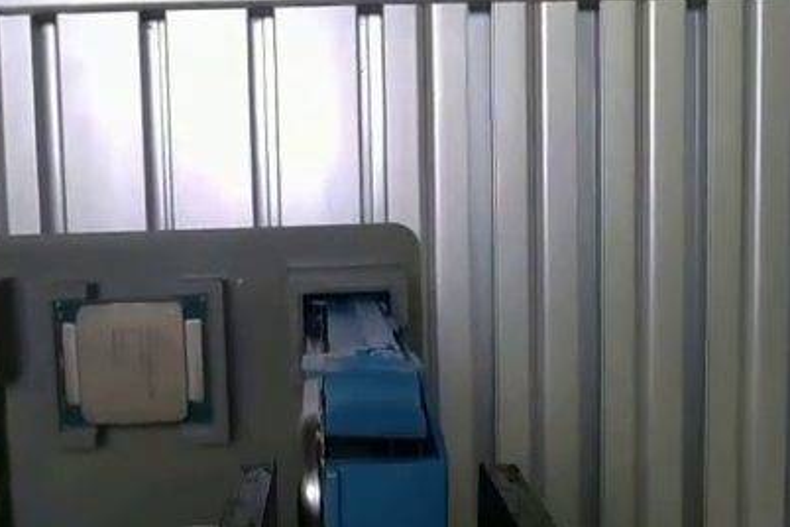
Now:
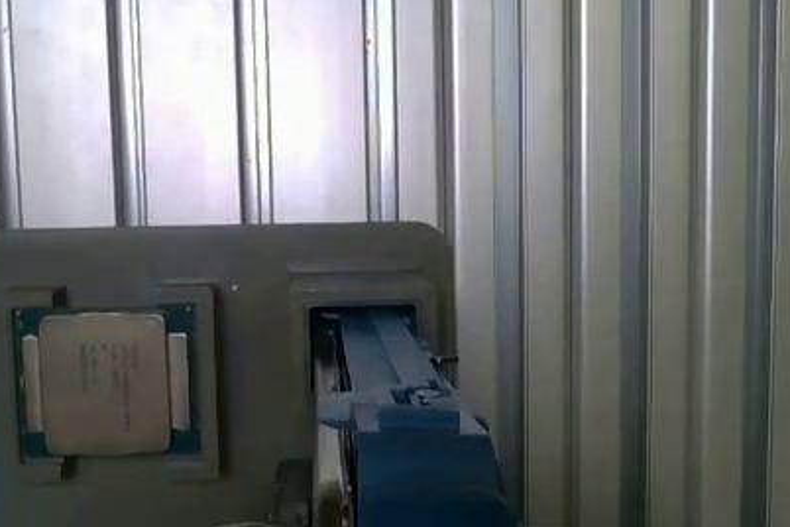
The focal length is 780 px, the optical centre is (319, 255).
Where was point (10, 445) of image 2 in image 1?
[52, 416]
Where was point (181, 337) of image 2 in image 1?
[196, 323]
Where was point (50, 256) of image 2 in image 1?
[89, 254]
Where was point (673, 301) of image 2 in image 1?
[624, 296]
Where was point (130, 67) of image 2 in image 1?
[158, 94]
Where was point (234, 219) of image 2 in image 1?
[247, 222]
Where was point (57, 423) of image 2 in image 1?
[92, 397]
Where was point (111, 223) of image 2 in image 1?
[142, 226]
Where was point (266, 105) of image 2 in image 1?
[274, 126]
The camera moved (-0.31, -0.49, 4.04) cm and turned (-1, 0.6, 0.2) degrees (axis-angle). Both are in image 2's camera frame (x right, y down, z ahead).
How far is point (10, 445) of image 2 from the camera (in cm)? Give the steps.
In image 1: (52, 416)
Lens distortion: small
With the camera's turn undone = (52, 416) rotated by (1, -0.6, -0.2) degrees = (44, 403)
Shift in y = 403 - 445 = -42 px
Pixels from centre = 403 - 255 = 148 px
Depth = (focal length · move down - pixels from centre · move ahead) / shift = (780 · (-0.49) - 148 · 4.04) / (-42) = (-382.2 - 597.92) / (-42) = -980.12 / (-42) = 23.3 cm
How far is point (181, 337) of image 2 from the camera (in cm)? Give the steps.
In image 1: (196, 323)
Lens distortion: small
With the camera's turn undone = (196, 323) rotated by (1, -0.6, -0.2) degrees = (188, 310)
Shift in y = 310 - 337 = -27 px
Pixels from centre = 310 - 255 = 55 px
Depth = (focal length · move down - pixels from centre · move ahead) / shift = (780 · (-0.49) - 55 · 4.04) / (-27) = (-382.2 - 222.2) / (-27) = -604.4 / (-27) = 22.4 cm
